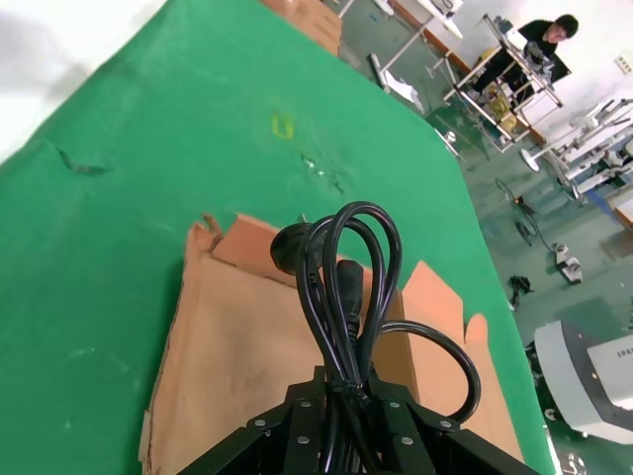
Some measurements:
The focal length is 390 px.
What is the depth value of the box floor at (237, 346)? Round it. about 30 cm
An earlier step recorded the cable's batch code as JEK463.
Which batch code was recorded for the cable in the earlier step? JEK463
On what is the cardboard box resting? The green work surface
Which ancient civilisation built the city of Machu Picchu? The Inca
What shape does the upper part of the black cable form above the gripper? Rounded loops
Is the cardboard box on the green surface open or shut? Open
Estimate depth: the surface at (82, 54). Round it. about 36 cm
